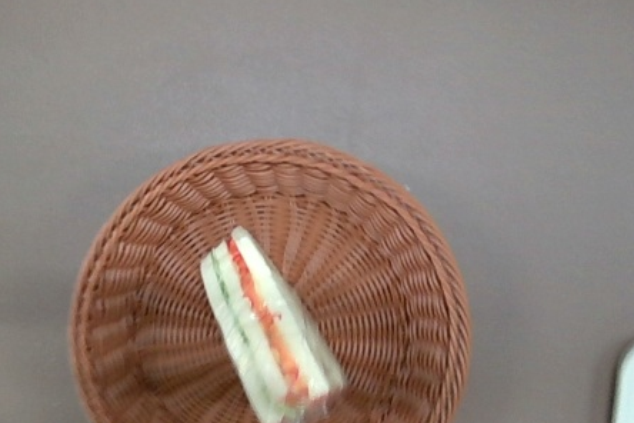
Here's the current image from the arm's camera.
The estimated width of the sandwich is 5.7 cm.
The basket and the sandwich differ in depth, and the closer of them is the sandwich.
